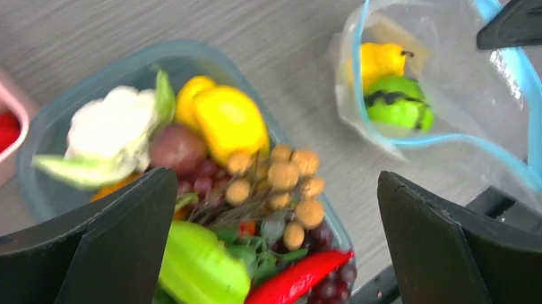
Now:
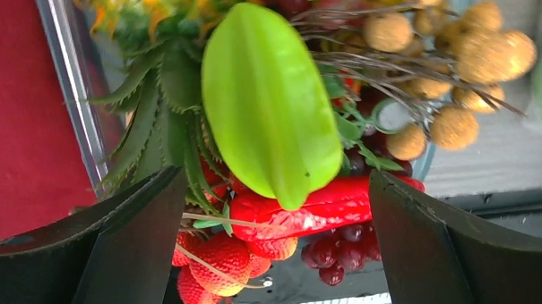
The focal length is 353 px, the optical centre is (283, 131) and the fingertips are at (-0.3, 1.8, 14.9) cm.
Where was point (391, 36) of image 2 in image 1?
[237, 193]
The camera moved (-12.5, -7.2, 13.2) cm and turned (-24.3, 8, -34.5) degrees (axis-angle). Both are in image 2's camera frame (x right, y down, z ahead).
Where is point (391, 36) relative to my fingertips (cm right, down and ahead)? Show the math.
In image 1: (237, 193)
Lens distortion: small
With the camera's turn undone = (237, 193) rotated by (24.3, -8, 34.5) degrees = (203, -6)
Shift in x = 203 - 391 = -188 px
Pixels from centre = 203 - 283 = -80 px
Depth = (focal length × move right - pixels from centre × move ahead) / shift = (353 × (-12.5) - (-80) × 13.2) / (-188) = (-4412.5 - (-1056)) / (-188) = -3356.5 / (-188) = 17.9 cm
Right of the camera = (x - centre x) × depth / focal length = (391 - 283) × 17.9 / 353 = 5.5 cm
Down from the camera = (y - centre y) × depth / focal length = (36 - 131) × 17.9 / 353 = -4.8 cm
From the fingertips = (right, down, depth) - fingertips = (5.5, -4.8, 17.9) - (-0.3, 1.8, 14.9) = (5.8, -6.6, 3.0) cm
Is that point where the fingertips would close? no
